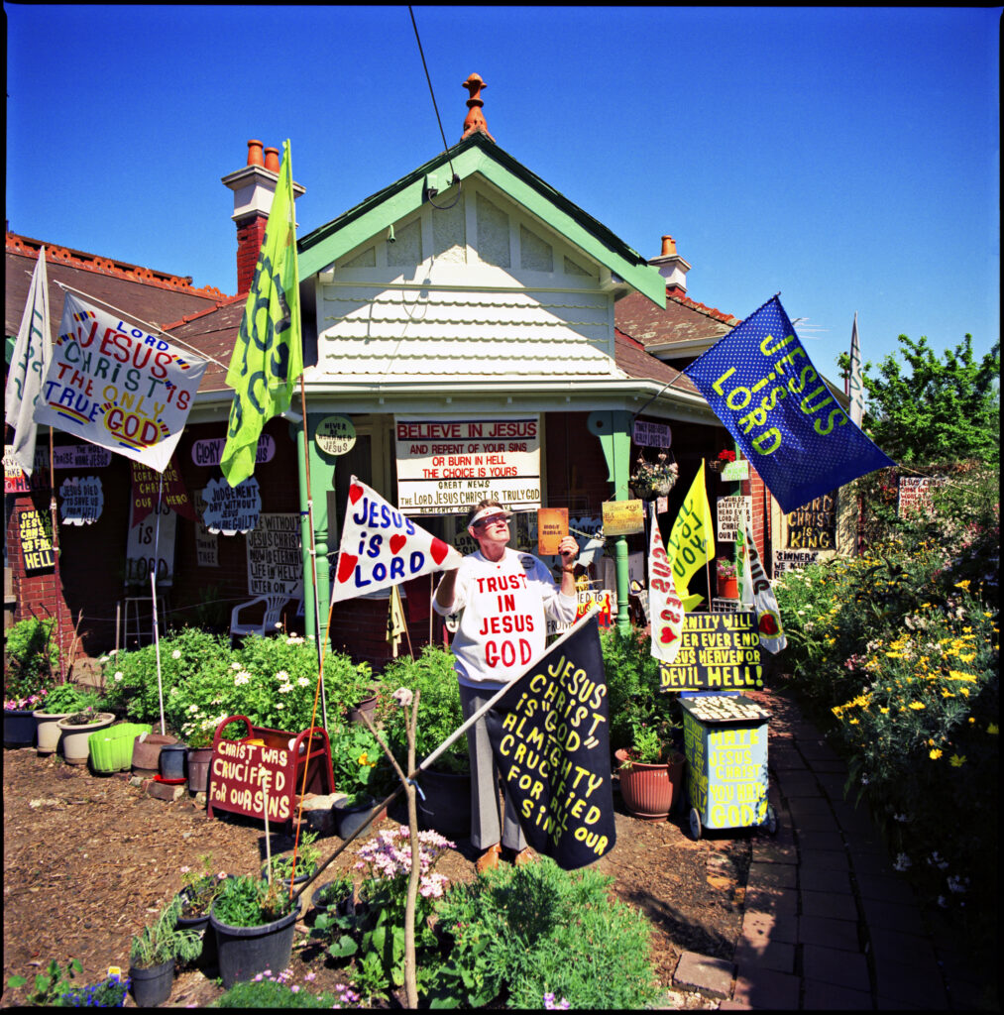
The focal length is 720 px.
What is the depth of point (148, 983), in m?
3.312
